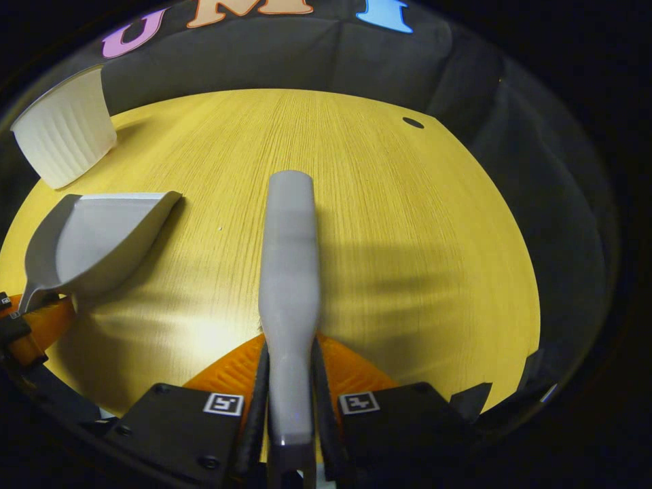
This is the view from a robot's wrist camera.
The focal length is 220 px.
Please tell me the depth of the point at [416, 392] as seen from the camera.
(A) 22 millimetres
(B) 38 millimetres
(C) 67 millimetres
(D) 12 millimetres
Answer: C
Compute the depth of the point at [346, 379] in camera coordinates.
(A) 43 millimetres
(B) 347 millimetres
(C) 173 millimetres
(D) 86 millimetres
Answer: D
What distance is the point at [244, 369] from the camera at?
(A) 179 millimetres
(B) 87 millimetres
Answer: B
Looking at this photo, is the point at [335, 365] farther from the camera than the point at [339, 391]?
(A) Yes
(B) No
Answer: A
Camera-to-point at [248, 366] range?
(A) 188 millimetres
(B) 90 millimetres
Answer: B
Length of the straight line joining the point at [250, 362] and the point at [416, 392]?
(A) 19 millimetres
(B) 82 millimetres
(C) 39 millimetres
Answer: B
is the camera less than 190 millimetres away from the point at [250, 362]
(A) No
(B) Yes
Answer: B
